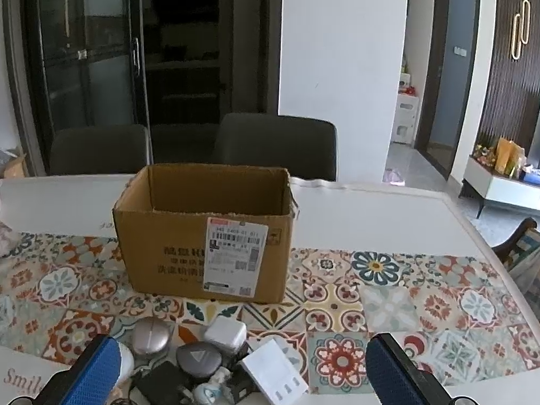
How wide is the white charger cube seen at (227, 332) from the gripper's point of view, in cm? 5.0cm.
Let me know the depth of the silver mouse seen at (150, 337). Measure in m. 0.404m.
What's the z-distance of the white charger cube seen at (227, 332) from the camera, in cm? 41.5cm.
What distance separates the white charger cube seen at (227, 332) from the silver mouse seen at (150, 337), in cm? 10.0cm.
